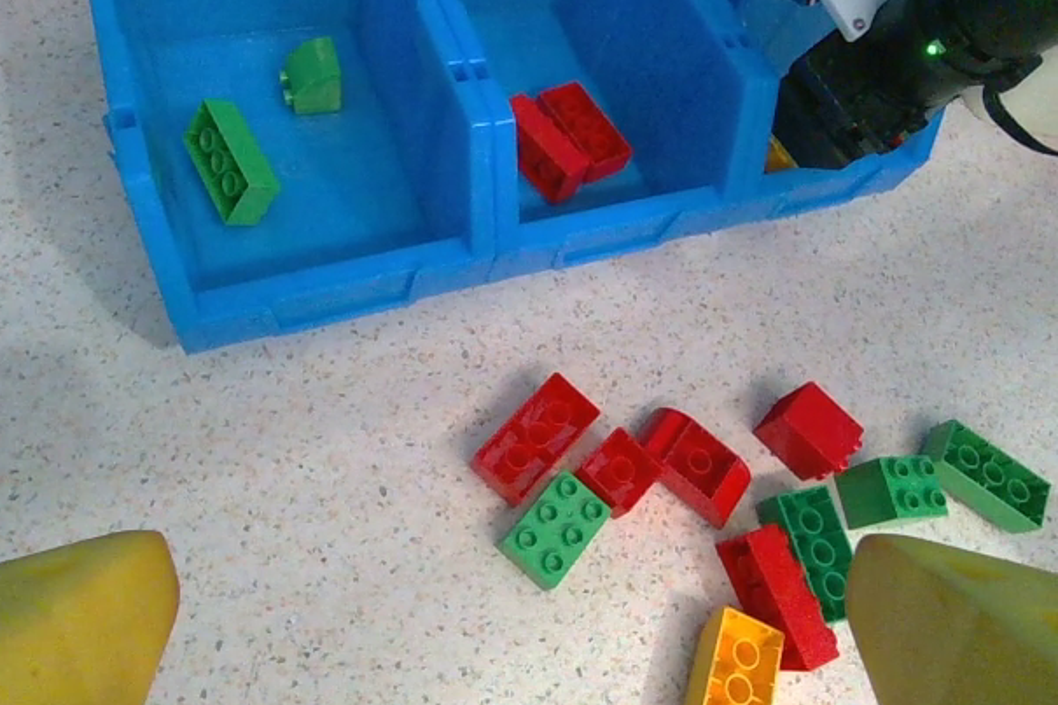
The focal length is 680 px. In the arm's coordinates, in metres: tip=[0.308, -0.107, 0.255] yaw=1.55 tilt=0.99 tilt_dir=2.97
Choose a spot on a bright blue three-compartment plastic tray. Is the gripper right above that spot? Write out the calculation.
Bright blue three-compartment plastic tray: pixel (453, 6)
Going straight down, the gripper lands at: (388, 649)
Offset right in the picture: about 0.000 m
Offset up in the picture: about 0.278 m
Picture right, in the arm's axes = (cos(yaw), sin(yaw)) = (cos(1.55), sin(1.55)) = (0.021, 1.000)
Picture up, in the arm's axes = (-sin(yaw), cos(yaw)) = (-1.000, 0.021)
Move = offset right * picture right + offset up * picture up = 0.000 * (0.021, 1.000) + 0.278 * (-1.000, 0.021) = (-0.278, 0.006) m
New position = tip + move = (0.308, -0.107) + (-0.278, 0.006) = (0.030, -0.101) m
Length of the move = sqrt((-0.278)^2 + 0.006^2) = 0.278 m
Lined up (within 0.02 m)? 0.278 >= 0.02, so no
